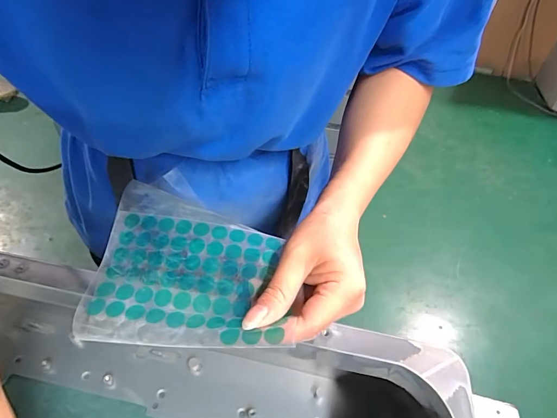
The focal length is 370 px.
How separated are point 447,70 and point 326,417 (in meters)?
0.316

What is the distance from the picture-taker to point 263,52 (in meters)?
0.220

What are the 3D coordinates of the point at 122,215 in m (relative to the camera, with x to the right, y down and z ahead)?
(-0.114, 0.005, 0.270)

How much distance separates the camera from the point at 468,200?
1664 mm

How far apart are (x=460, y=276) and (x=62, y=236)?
1486mm

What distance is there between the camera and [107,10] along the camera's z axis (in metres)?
0.187

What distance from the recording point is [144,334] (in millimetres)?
220

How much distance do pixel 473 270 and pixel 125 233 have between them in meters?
1.482

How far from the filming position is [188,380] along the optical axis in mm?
338

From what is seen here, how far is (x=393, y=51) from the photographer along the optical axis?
29.6cm

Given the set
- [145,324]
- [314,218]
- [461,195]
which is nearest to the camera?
[145,324]

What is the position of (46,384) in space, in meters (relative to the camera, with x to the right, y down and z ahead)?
(-0.207, 0.157, 0.329)

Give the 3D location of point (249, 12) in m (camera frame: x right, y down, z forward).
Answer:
(-0.016, -0.109, 0.204)

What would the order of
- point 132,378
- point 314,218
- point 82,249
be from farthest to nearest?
point 82,249, point 132,378, point 314,218

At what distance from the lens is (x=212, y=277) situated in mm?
245

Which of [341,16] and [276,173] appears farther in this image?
[276,173]

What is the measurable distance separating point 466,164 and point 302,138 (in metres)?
1.776

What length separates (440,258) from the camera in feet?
4.858

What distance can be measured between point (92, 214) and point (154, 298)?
215mm

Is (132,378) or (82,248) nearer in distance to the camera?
(132,378)

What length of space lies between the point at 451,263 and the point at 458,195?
405 millimetres

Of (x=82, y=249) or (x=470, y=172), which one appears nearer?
(x=82, y=249)

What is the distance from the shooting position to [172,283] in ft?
0.803
